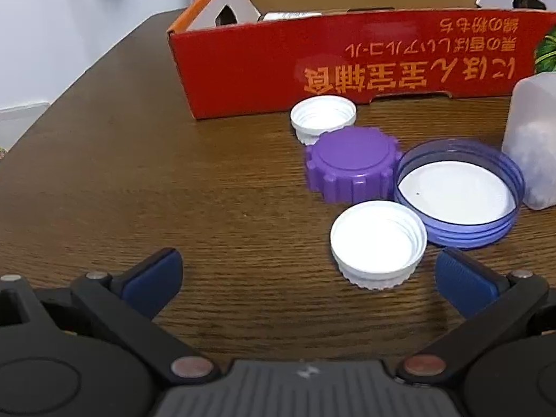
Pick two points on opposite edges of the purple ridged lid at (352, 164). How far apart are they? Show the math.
Actual size ~ 4.9 cm
Edges: (305, 164), (398, 164)
Apparent size = 398 - 305 = 93 px
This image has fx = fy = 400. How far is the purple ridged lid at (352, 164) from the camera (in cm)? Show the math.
Distance from the camera = focal length * actual size / apparent size = 400 * 4.9 / 93 = 21.1 cm
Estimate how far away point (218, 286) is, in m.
0.171
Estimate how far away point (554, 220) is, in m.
0.176
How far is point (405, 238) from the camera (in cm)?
16.2
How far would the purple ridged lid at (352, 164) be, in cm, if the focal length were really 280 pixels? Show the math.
Distance from the camera = focal length * actual size / apparent size = 280 * 4.9 / 93 = 14.8 cm
